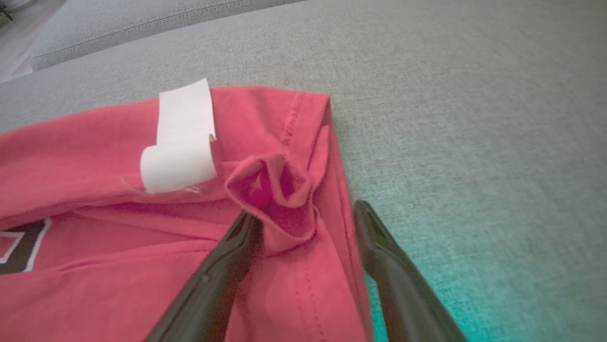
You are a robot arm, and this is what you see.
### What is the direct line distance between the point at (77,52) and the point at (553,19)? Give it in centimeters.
Approximately 63.0 centimeters.

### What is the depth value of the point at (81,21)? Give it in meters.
The point at (81,21) sits about 0.379 meters away.

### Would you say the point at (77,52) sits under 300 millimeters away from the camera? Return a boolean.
false

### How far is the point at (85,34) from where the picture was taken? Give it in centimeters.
Looks like 37.5 centimeters.

